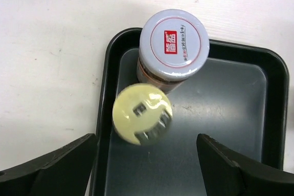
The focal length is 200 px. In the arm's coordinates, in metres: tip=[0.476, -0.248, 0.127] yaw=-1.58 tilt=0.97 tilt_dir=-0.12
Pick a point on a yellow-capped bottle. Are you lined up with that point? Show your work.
Yellow-capped bottle: pixel (142, 114)
Going straight down, the gripper lands at: (145, 138)
Error right in the picture ~ -0.002 m
Error up in the picture ~ 0.018 m
Picture right, in the arm's axes = (cos(yaw), sin(yaw)) = (cos(-1.58), sin(-1.58)) = (-0.009, -1.000)
Picture up, in the arm's axes = (-sin(yaw), cos(yaw)) = (1.000, -0.009)
Move = error right * picture right + error up * picture up = -0.002 * (-0.009, -1.000) + 0.018 * (1.000, -0.009) = (0.018, 0.002) m
Target = tip + move = (0.476, -0.248) + (0.018, 0.002) = (0.494, -0.246) m
Length of the move = sqrt(0.018**2 + 0.002**2) = 0.018 m
Lined up (within 0.02 m)? 0.018 < 0.02, so yes
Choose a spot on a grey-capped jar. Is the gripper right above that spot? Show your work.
Grey-capped jar: pixel (174, 42)
Going straight down, the gripper lands at: (145, 138)
Error right in the picture ~ 0.026 m
Error up in the picture ~ 0.081 m
Picture right, in the arm's axes = (cos(yaw), sin(yaw)) = (cos(-1.58), sin(-1.58)) = (-0.009, -1.000)
Picture up, in the arm's axes = (-sin(yaw), cos(yaw)) = (1.000, -0.009)
Move = error right * picture right + error up * picture up = 0.026 * (-0.009, -1.000) + 0.081 * (1.000, -0.009) = (0.081, -0.027) m
Target = tip + move = (0.476, -0.248) + (0.081, -0.027) = (0.557, -0.275) m
Length of the move = sqrt(0.081**2 + (-0.027)**2) = 0.085 m
Lined up (within 0.02 m)? 0.085 >= 0.02, so no
